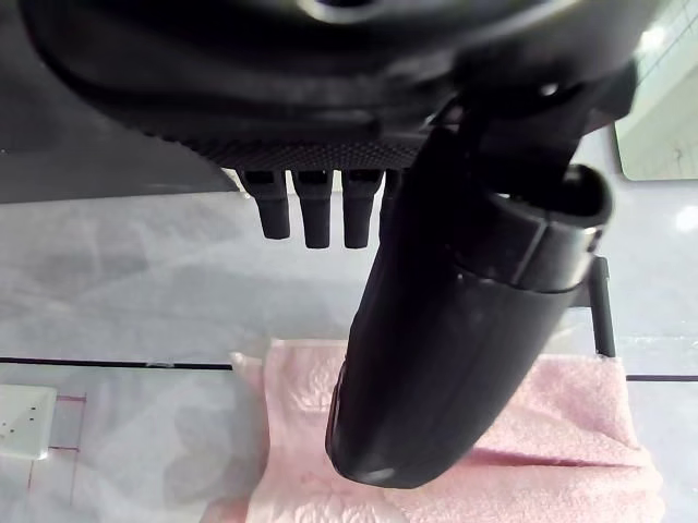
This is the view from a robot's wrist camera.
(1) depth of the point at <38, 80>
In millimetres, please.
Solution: 246 millimetres.
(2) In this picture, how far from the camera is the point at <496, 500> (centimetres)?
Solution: 24 centimetres.
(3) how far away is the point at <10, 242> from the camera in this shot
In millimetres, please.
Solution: 474 millimetres.
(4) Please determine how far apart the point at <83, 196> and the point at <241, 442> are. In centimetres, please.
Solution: 40 centimetres.
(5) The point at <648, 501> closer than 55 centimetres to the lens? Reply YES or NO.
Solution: YES.
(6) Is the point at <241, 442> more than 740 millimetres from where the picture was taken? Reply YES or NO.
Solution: NO.
